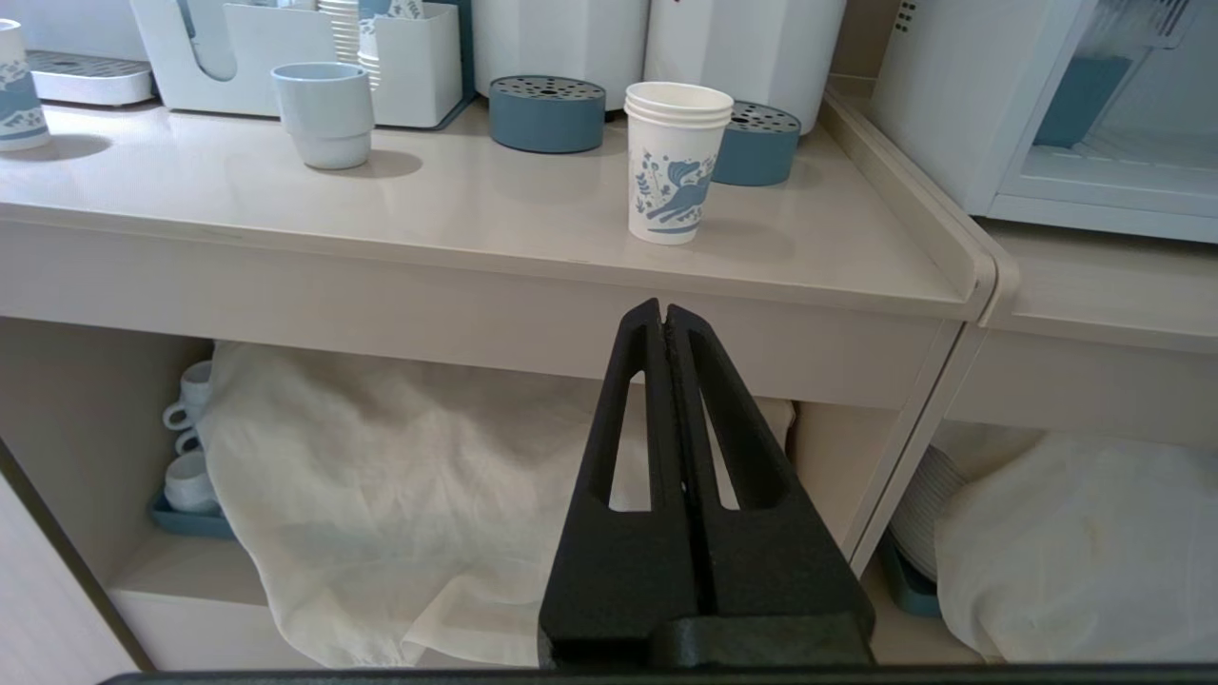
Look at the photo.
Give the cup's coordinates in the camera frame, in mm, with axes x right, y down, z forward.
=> [-226, -203, 490]
